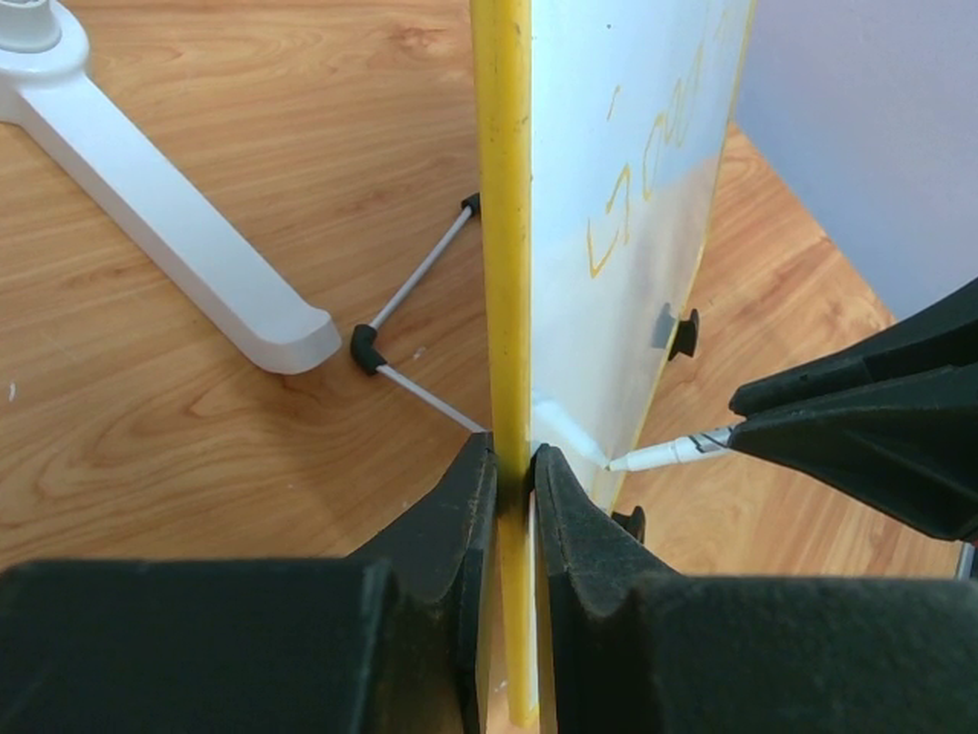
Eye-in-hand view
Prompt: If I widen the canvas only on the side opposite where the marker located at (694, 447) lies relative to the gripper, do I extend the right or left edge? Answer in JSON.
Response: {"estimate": "left"}

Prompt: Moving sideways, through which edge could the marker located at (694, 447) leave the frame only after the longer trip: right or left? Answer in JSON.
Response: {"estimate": "left"}

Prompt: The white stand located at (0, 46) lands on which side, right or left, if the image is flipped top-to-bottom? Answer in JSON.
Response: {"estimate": "left"}

